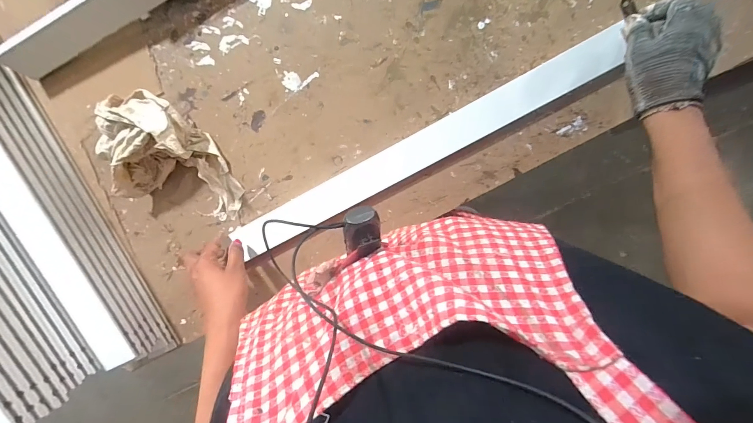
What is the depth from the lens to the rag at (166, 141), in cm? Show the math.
Edges: (94, 152), (243, 187)
Physical size across the line of sight ≈ 22.0 cm
Apparent size = √((243 − 94)² + (187 − 152)²) = 153 px
Focal length ≈ 330 px
Distance from the camera = focal length × physical size / apparent size = 330 × 22.0 / 153 = 47.5 cm
